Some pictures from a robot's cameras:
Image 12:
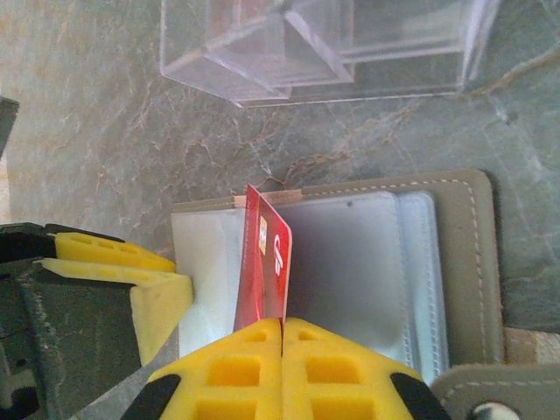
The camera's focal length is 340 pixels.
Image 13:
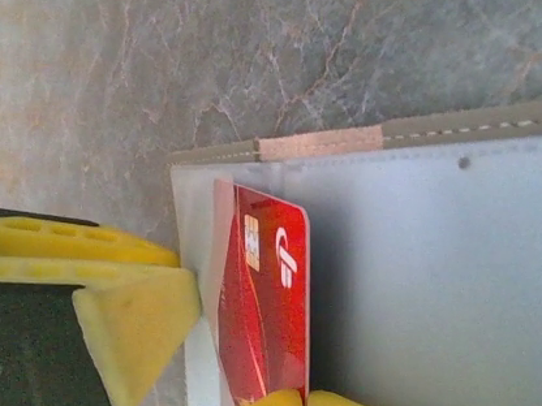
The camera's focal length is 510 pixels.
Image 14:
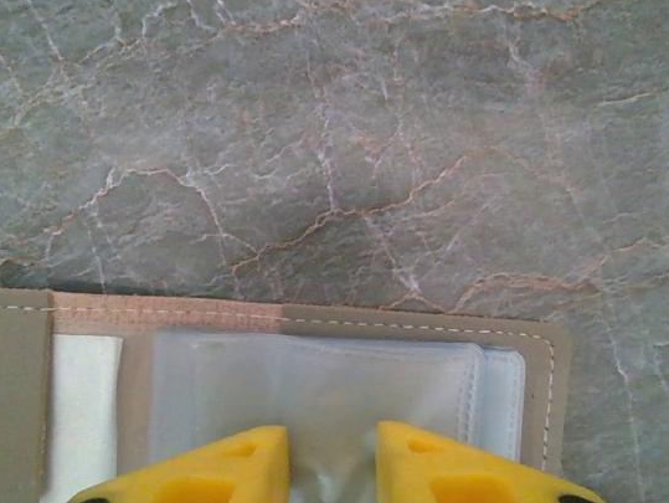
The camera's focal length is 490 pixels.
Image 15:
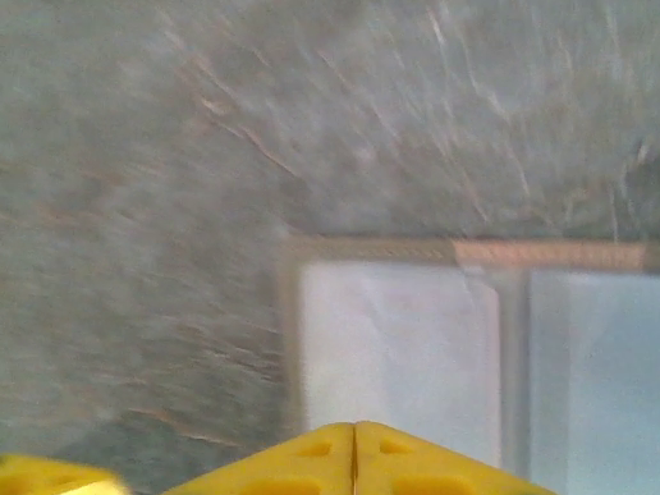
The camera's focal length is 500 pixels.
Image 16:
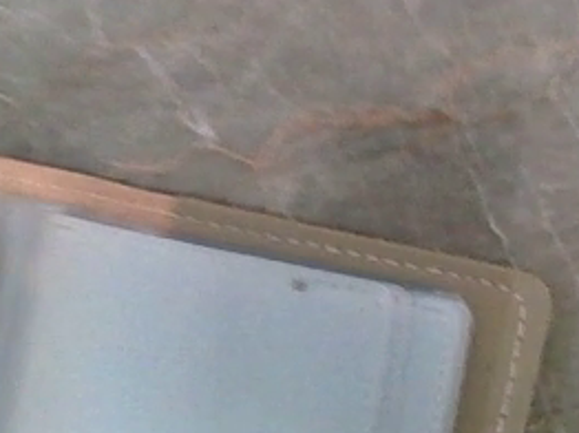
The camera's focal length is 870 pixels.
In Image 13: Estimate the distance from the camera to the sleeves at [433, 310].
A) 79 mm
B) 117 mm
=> A
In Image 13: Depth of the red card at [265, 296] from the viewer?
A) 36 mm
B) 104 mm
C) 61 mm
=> B
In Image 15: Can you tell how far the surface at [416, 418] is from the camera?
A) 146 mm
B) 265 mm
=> A
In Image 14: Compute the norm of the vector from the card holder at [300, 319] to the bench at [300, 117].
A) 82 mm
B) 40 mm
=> B
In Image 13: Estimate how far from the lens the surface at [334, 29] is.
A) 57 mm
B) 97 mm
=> B
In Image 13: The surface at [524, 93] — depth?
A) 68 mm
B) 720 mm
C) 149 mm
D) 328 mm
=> A
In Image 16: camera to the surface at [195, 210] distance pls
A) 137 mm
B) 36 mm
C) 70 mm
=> A
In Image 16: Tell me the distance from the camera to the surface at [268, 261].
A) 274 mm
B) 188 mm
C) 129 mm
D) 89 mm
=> C
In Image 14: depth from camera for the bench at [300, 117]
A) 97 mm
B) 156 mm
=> A
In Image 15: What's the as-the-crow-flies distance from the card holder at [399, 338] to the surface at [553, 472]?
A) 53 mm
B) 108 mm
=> A
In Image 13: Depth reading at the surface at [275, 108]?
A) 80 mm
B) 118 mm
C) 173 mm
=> B
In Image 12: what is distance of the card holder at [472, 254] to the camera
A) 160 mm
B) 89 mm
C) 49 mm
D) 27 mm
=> B
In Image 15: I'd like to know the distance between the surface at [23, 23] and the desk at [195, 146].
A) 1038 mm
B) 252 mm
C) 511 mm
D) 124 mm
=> D
